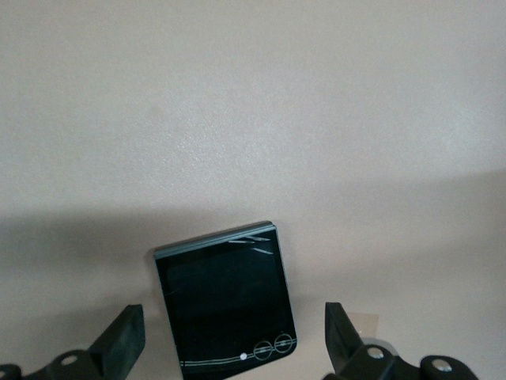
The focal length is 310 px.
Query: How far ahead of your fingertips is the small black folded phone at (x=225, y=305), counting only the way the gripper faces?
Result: 0.6 inches
